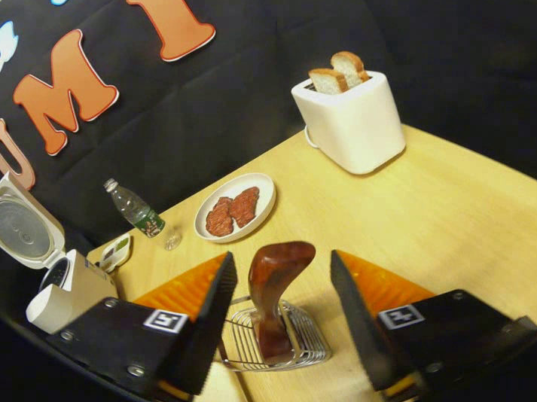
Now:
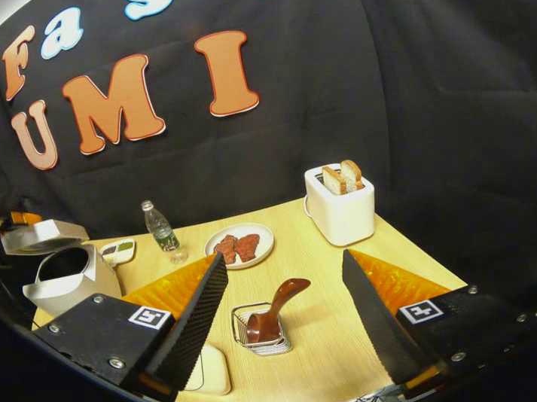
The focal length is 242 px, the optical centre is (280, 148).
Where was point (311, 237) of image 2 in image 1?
[323, 172]
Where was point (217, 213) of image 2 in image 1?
[207, 175]
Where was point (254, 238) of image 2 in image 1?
[252, 192]
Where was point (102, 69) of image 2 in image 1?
[41, 61]
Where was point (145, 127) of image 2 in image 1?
[99, 101]
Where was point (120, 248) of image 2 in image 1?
[118, 247]
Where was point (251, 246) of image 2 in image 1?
[250, 204]
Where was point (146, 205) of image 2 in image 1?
[109, 184]
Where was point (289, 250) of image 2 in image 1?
[299, 197]
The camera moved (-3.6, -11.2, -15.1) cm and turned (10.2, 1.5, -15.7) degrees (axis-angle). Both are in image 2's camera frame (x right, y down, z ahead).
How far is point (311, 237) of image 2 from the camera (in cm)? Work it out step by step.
Same point in image 1: (323, 172)
Lens distortion: too large to triangulate
Estimated depth: about 58.3 cm
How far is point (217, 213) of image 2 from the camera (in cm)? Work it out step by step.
Same point in image 1: (207, 175)
Lens distortion: too large to triangulate
Estimated depth: about 82.6 cm
